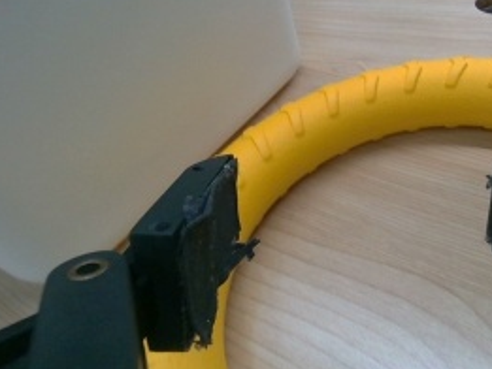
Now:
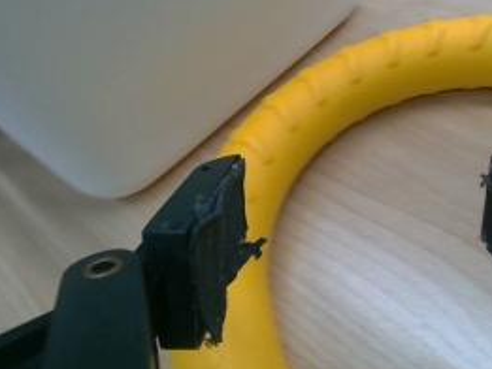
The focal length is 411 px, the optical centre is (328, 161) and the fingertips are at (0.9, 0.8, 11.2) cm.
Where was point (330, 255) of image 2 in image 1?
[291, 312]
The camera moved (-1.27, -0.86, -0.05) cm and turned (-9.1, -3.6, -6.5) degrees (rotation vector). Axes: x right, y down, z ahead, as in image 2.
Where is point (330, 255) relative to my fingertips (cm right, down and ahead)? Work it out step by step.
Match in image 1: (291, 312)
Lens distortion: small
Without the rotation = (291, 312) rotated by (9.1, 3.6, 6.5) degrees = (305, 238)
Parallax in x = 305 - 330 = -25 px
Pixels from centre = 305 - 328 = -23 px
Depth = (focal length * move right - pixels from centre * move ahead) / parallax = (411 * (-1.27) - (-23) * (-0.05)) / (-25) = (-521.97 - 1.15) / (-25) = -523.12 / (-25) = 20.9 cm
Right of the camera = (x - centre x) * depth / focal length = (330 - 328) * 20.9 / 411 = 0.1 cm
Down from the camera = (y - centre y) * depth / focal length = (255 - 161) * 20.9 / 411 = 4.8 cm
Offset = (right, down, depth) - fingertips = (0.1, 4.8, 20.9) - (0.9, 0.8, 11.2) = (-0.8, 4.0, 9.7) cm
Between the fingers? no
